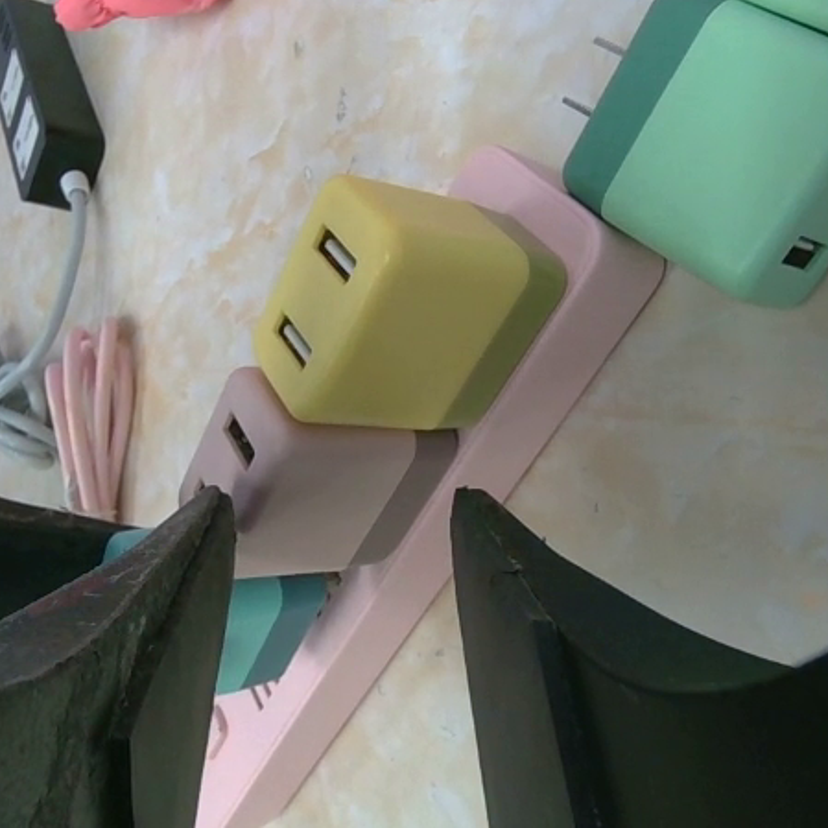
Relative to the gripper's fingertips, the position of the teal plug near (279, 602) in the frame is lower.
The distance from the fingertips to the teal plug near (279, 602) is 4 centimetres.
